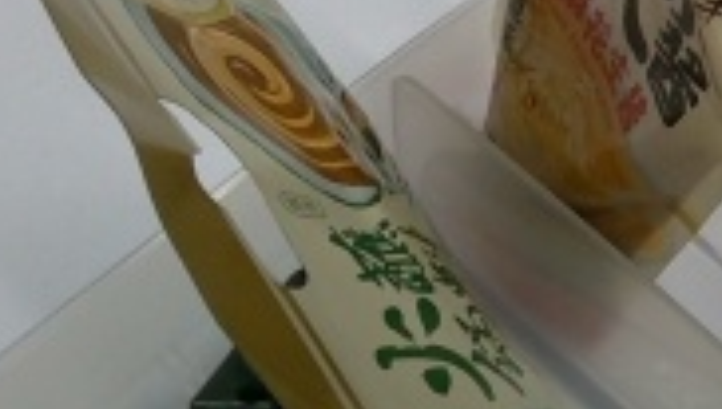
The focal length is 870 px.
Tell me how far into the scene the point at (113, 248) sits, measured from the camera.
about 10.2 in
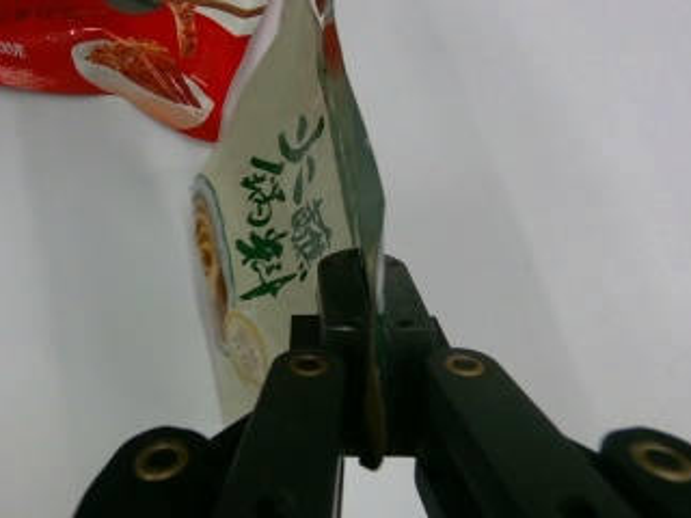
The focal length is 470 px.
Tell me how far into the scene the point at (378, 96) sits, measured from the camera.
about 10.3 in
